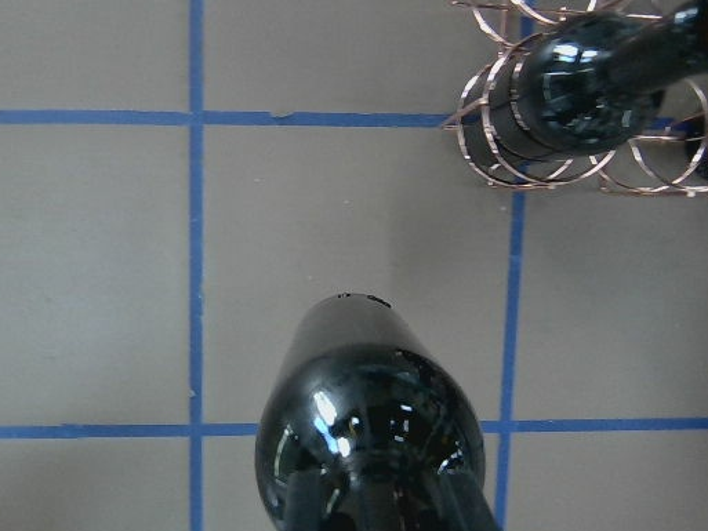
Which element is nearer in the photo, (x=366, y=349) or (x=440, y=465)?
(x=440, y=465)

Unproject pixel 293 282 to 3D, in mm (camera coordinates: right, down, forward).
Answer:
(-47, 13, 487)

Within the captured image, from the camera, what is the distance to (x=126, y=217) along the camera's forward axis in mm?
472

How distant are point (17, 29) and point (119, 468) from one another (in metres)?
0.336

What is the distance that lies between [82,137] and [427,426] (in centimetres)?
38.2

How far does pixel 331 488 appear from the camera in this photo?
161mm

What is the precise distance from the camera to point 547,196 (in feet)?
1.625

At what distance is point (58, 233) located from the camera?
0.469 metres

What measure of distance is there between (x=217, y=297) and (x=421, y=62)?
0.233 meters

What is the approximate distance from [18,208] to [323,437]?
15.04 inches

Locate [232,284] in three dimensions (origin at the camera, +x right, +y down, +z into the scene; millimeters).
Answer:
(-93, 15, 484)

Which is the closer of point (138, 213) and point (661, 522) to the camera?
point (138, 213)

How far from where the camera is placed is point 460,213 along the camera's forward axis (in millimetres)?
492

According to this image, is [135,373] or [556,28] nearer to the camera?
[556,28]

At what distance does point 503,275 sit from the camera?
500mm

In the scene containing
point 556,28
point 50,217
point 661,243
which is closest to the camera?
point 556,28

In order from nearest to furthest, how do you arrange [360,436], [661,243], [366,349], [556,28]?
[360,436], [366,349], [556,28], [661,243]

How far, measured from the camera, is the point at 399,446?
175 millimetres

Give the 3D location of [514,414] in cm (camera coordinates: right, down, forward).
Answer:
(12.8, 12.0, 51.4)

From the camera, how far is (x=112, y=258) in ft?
1.556

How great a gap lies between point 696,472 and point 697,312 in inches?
5.34

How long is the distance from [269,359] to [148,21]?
0.869ft

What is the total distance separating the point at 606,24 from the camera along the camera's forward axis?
1.024ft
